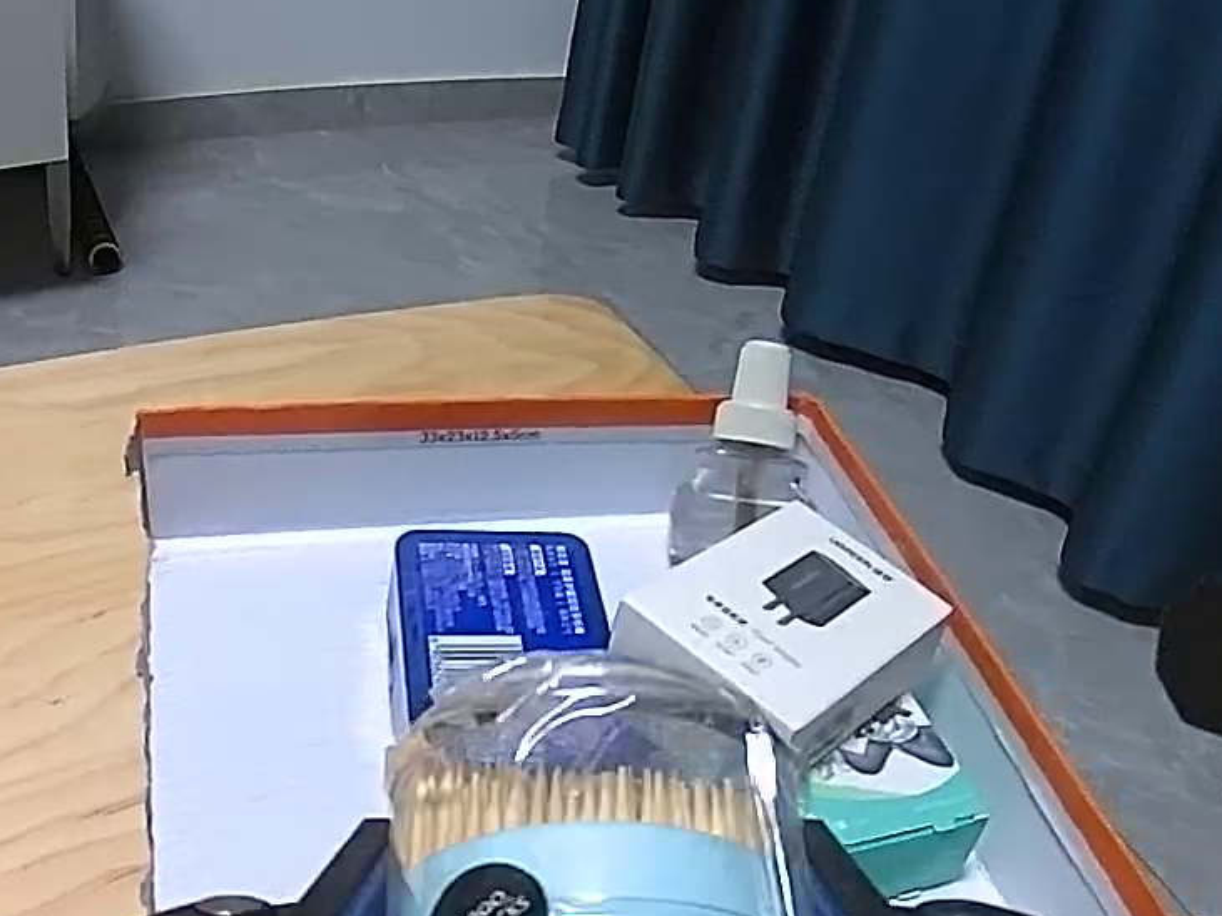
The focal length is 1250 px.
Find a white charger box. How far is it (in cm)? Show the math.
Location: (783, 612)
Edge pixels: (683, 563), (904, 691)
Apparent size = √((904 − 683)² + (691 − 563)²) = 255 px
True size ≈ 6.1 cm
Depth = focal length × true size / apparent size = 1250 × 6.1 / 255 = 29.9 cm
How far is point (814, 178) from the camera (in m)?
1.17
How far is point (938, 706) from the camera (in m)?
0.31
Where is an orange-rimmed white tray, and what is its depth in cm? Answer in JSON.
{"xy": [281, 515], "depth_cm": 35.0}
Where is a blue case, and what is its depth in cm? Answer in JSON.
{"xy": [477, 597], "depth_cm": 30.1}
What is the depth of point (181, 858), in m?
0.27
